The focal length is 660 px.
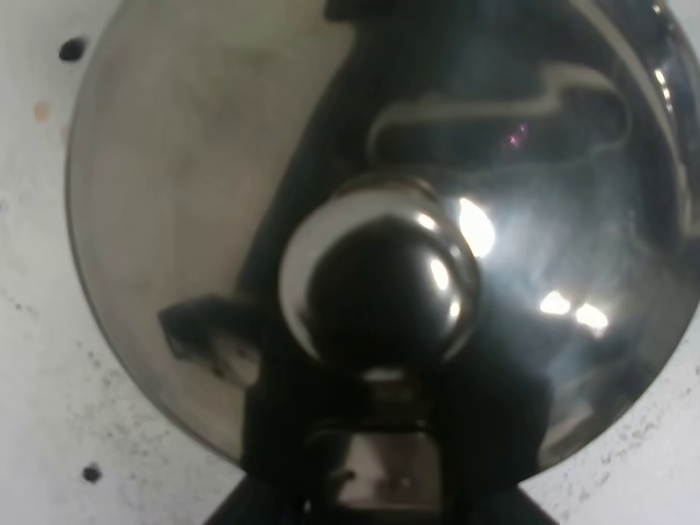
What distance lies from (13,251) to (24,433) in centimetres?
7.2

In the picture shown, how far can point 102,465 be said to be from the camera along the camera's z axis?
25.8cm

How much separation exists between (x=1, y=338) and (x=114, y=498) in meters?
0.075

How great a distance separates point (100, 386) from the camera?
0.828 feet

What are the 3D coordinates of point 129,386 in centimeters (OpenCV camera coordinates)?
(-8.5, 4.5, 25.0)

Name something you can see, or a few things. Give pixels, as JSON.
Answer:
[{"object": "teapot", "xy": [198, 219]}]

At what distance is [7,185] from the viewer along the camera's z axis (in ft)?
0.806

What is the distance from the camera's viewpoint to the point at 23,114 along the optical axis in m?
0.240

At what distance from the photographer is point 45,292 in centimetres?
25.0

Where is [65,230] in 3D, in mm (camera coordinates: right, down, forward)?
(-106, -13, 245)

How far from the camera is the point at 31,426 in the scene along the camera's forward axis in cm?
26.0

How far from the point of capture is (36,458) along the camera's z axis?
26.2cm

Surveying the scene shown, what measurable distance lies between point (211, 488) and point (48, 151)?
13.7cm

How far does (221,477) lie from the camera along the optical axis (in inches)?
9.82
